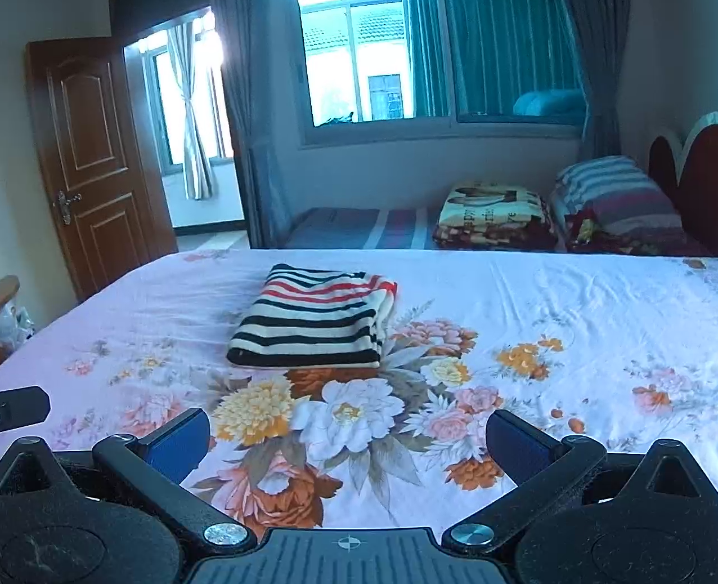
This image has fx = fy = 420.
Which of the spot at pixel (198,388) and the spot at pixel (184,126) is at the front, depth-wise? Tell me briefly.
Answer:
The spot at pixel (198,388), by the look of it.
Which of the spot at pixel (176,144) and the spot at pixel (570,303) is at the front, depth-wise? Tell me briefly.
Answer:
The spot at pixel (570,303), by the look of it.
Which of the spot at pixel (602,82) and the spot at pixel (232,132) is at the front, depth-wise? Tell me briefly.
Answer:
The spot at pixel (602,82), by the look of it.
The spot at pixel (17,115) — depth? Tell me briefly.
Answer:
The depth is 1.51m.
